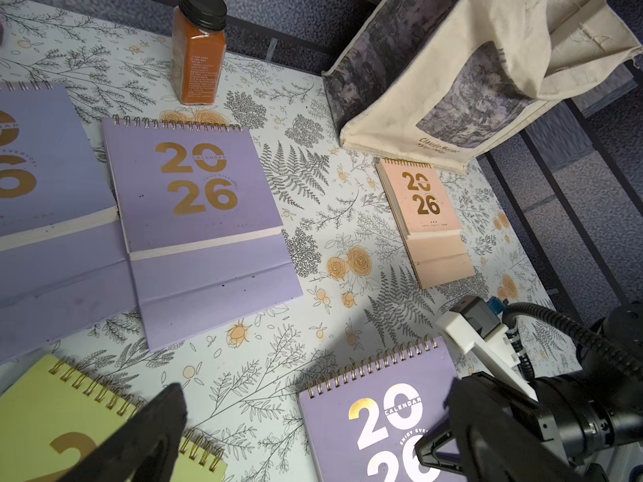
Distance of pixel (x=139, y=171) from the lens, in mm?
That's 254 millimeters.
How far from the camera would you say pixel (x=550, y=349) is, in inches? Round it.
Looks like 21 inches.
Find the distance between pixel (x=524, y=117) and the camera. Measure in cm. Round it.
It's roughly 48 centimeters from the lens.
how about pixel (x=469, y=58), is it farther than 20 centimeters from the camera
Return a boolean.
True
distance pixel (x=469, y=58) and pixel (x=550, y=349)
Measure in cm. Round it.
It's about 52 centimeters.
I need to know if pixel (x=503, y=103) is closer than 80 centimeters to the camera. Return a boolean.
True
